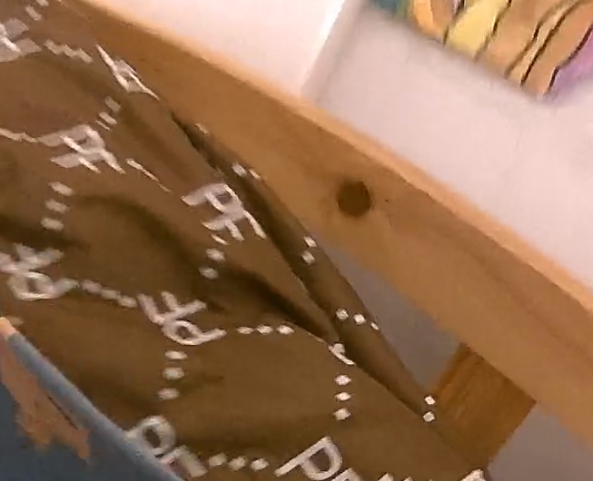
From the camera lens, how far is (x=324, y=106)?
0.424 meters

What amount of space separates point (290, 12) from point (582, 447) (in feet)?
1.031

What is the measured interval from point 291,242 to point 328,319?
4.1 centimetres

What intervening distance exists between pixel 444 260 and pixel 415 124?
106mm

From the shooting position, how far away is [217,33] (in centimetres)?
46.6

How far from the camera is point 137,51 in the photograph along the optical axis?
35.9cm

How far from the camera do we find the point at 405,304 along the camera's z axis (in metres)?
0.331

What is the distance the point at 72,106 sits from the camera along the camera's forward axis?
0.321m

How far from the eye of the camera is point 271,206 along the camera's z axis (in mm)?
328

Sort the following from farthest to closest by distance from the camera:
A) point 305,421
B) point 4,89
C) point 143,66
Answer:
1. point 143,66
2. point 4,89
3. point 305,421

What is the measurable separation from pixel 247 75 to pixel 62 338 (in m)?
0.179

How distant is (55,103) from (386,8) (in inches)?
7.83

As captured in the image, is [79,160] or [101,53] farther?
[101,53]

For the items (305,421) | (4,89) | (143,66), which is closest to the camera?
(305,421)

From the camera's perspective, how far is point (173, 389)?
0.907 ft

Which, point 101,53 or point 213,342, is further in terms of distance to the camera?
point 101,53

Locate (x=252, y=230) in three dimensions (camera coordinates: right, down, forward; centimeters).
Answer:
(-2.1, -0.5, 31.7)

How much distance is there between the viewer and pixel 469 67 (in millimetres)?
369

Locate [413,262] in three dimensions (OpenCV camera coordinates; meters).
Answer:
(0.057, 0.010, 0.328)

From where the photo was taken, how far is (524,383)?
303mm

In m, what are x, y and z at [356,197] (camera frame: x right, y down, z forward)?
(0.030, -0.022, 0.340)
